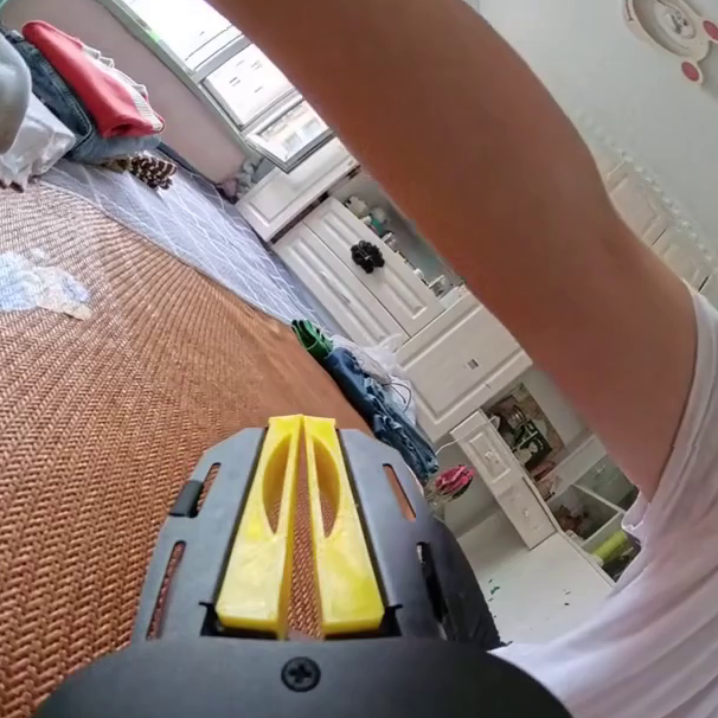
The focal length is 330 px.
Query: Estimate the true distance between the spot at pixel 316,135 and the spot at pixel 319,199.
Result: ~61.5cm.
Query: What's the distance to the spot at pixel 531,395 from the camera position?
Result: ~304.4cm.
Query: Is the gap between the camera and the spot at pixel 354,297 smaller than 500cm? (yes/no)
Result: Yes.
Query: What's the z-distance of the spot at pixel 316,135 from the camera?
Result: ~256.7cm.
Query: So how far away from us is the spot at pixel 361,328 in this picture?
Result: ~240.7cm.
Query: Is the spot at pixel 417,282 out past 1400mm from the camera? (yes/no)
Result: Yes.
